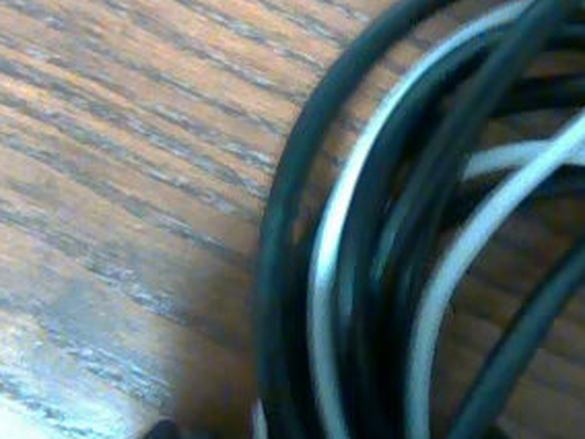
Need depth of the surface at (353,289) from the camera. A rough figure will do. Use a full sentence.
The z-distance from the camera to the surface at (353,289) is 9 centimeters.

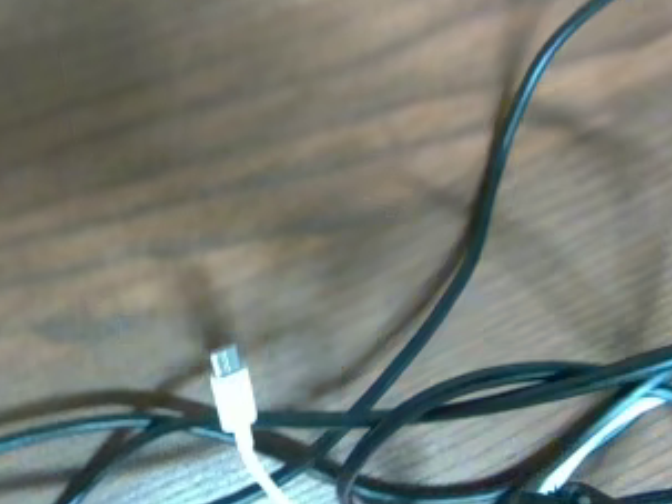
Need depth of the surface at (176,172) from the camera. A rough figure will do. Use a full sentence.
The z-distance from the camera to the surface at (176,172) is 23 centimeters.

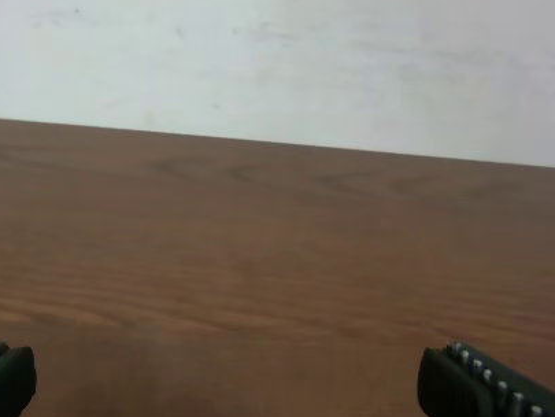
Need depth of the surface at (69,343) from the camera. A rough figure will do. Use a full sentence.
The z-distance from the camera to the surface at (69,343) is 28 centimeters.

